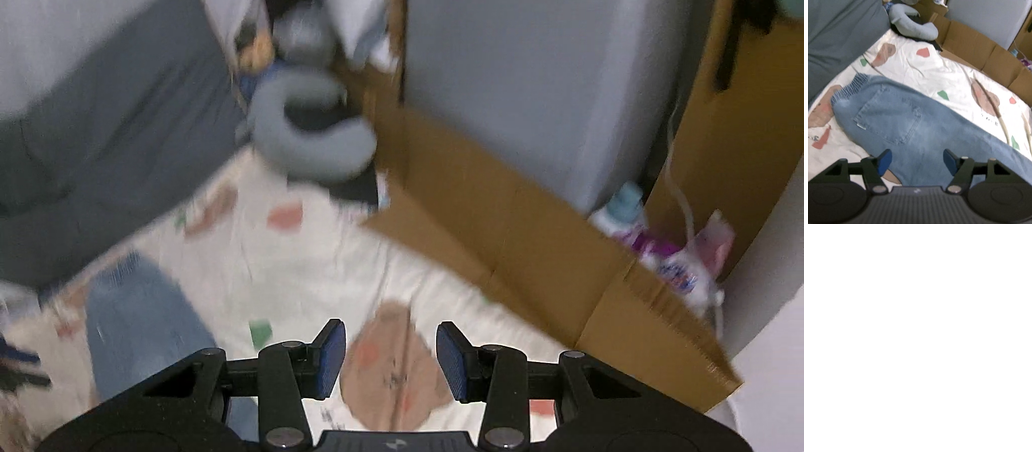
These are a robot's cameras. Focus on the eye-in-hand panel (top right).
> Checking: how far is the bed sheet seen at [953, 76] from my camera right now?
537 mm
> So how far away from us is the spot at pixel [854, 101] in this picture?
315 mm
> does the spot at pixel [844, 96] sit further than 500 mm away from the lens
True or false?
False
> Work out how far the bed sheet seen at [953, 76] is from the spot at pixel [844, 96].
441 mm
